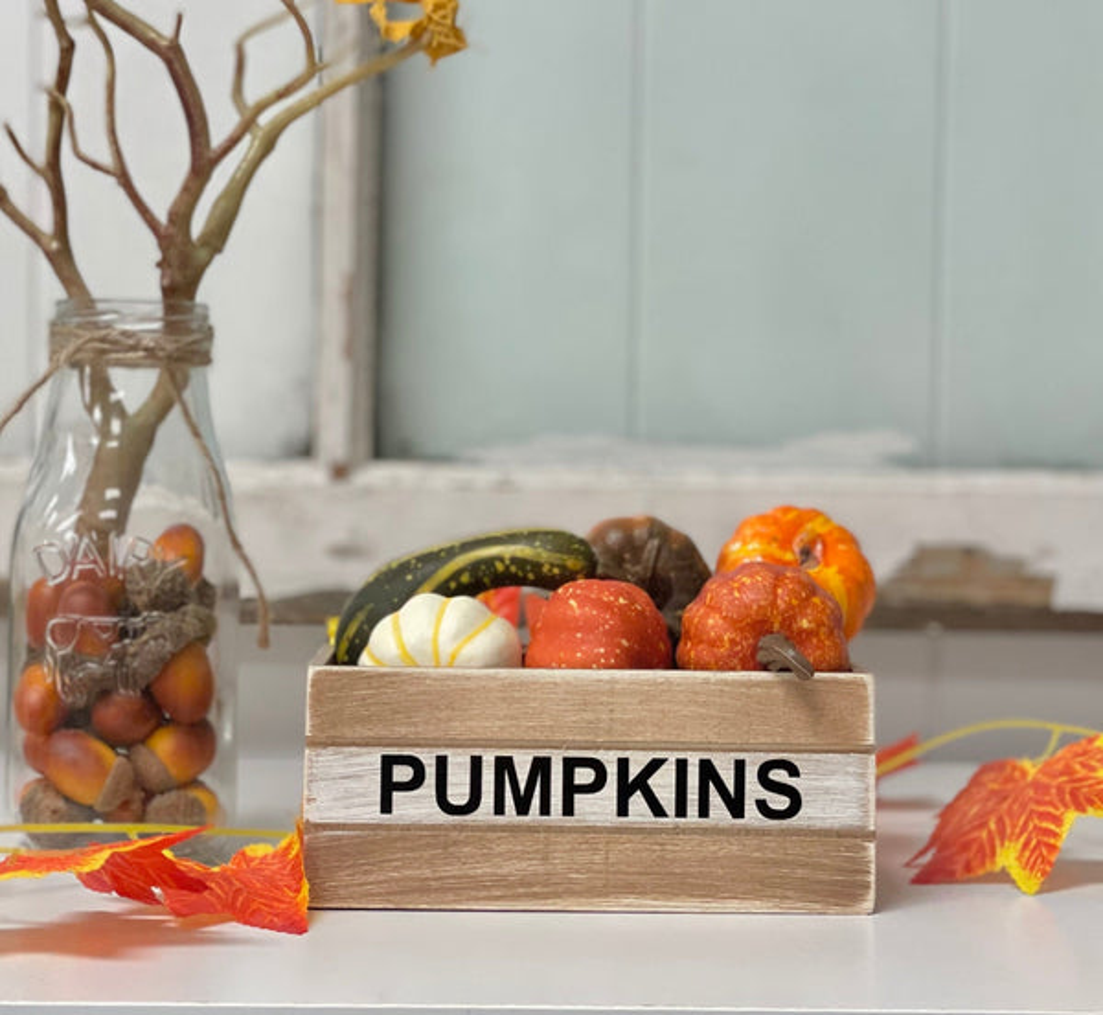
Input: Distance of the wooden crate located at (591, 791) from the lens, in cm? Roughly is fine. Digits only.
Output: 84
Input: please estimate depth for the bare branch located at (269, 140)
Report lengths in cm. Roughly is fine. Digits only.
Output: 92
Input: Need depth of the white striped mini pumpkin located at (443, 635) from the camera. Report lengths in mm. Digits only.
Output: 858
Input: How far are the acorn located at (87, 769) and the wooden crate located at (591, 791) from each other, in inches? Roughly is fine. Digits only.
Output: 8
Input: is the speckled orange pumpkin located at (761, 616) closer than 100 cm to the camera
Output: Yes.
